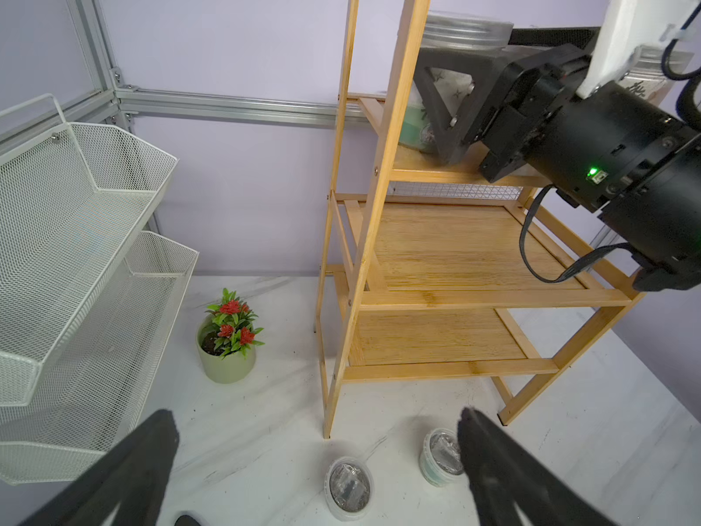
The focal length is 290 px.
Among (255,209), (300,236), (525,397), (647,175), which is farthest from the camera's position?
(300,236)

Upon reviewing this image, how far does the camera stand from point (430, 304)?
331mm

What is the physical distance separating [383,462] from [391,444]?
1.25 inches

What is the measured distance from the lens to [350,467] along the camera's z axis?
17.17 inches

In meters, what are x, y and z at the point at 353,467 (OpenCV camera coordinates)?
(0.002, 0.279, 0.437)

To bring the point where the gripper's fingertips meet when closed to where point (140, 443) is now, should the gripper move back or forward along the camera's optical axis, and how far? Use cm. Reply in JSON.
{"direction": "back", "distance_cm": 2.5}

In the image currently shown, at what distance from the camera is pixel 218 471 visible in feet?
1.47

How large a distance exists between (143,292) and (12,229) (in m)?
0.24

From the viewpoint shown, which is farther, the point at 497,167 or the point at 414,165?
the point at 414,165

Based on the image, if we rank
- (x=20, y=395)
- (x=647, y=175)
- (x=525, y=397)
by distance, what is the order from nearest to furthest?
(x=647, y=175), (x=20, y=395), (x=525, y=397)

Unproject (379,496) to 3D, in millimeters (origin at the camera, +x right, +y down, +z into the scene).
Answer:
(43, 339, 468)

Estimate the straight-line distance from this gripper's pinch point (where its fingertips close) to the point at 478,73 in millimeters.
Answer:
192

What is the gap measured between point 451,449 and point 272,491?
284 mm

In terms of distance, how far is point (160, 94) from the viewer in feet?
1.60

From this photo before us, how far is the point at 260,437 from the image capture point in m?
0.49

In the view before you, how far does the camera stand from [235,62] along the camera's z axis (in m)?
0.50

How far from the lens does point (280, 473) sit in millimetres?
462

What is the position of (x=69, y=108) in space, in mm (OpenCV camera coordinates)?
(-410, -212, 389)

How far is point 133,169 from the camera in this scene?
0.41m

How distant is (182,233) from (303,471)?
55.7cm

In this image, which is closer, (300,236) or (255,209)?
(255,209)

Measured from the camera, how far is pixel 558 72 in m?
0.17

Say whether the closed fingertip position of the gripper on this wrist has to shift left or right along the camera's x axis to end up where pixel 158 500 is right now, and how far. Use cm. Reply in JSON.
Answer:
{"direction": "left", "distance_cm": 4.4}

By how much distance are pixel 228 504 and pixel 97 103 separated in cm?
61.5

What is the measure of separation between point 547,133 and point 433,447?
44.5 centimetres

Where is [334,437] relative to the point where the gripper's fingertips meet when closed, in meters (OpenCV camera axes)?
(-0.021, 0.235, 0.421)

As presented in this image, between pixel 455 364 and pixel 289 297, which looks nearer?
pixel 455 364
